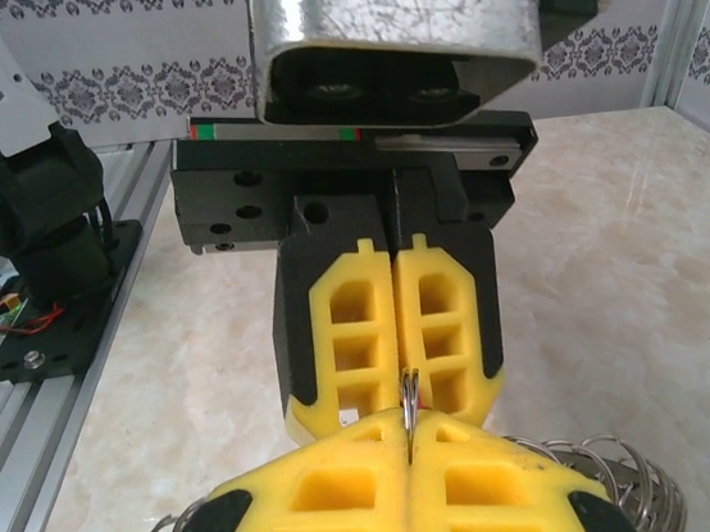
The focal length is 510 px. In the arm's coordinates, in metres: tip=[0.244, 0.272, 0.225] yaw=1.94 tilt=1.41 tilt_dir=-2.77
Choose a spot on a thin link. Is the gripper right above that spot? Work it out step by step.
Thin link: pixel (410, 395)
Going straight down, the gripper lands: below the image
Offset right in the image: about -0.001 m
Offset up in the image: about 0.017 m
Image right, in the arm's axes = (cos(yaw), sin(yaw)) = (cos(1.94), sin(1.94)) = (-0.361, 0.933)
Image up, in the arm's axes = (-sin(yaw), cos(yaw)) = (-0.933, -0.361)
Move = offset right * image right + offset up * image up = -0.001 * (-0.361, 0.933) + 0.017 * (-0.933, -0.361) = (-0.016, -0.007) m
New position = tip + move = (0.244, 0.272) + (-0.016, -0.007) = (0.228, 0.265) m
Distance to move = sqrt((-0.016)^2 + (-0.007)^2) = 0.017 m
Lined up (within 0.02 m)? 0.017 < 0.02, so yes
